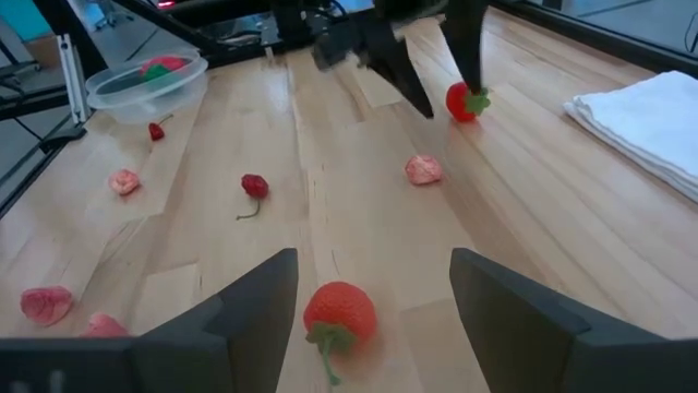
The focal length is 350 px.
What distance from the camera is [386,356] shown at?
0.641 feet

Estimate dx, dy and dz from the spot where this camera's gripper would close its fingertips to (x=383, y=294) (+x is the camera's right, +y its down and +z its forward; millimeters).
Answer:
(14, 42, 117)

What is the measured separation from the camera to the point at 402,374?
0.186 m

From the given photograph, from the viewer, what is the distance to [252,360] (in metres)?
0.068

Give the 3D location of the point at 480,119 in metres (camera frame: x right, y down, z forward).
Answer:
(0.138, -0.081, 0.359)

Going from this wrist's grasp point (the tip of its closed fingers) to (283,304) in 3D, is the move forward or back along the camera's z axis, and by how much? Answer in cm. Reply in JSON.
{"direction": "back", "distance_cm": 2.3}

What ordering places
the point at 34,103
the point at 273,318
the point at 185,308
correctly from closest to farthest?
the point at 273,318 < the point at 185,308 < the point at 34,103

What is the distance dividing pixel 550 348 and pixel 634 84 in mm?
419

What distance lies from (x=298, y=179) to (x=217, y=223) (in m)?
0.083

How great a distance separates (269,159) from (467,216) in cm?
21.1

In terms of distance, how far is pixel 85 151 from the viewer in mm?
479

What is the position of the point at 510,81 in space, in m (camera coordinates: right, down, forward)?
(0.194, -0.138, 0.411)

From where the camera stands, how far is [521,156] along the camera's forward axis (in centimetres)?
30.2

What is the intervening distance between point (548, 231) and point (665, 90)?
8.22 inches

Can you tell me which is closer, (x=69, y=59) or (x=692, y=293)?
(x=692, y=293)

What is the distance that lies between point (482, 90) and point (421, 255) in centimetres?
18.7

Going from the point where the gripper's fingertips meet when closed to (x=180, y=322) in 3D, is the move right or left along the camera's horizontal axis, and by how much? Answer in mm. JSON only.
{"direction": "left", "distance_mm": 40}

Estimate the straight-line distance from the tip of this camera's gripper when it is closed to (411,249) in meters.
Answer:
0.146

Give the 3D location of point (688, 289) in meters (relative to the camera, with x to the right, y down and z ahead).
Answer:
(0.189, 0.050, 0.193)

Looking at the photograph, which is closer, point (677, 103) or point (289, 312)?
point (289, 312)

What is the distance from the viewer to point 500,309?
7.9 cm

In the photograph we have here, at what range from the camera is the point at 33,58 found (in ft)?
12.296

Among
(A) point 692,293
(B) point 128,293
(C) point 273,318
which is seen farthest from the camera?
(B) point 128,293

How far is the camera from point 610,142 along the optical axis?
0.958ft

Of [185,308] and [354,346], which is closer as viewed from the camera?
[354,346]

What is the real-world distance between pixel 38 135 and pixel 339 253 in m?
0.566

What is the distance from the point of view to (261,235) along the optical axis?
289 millimetres
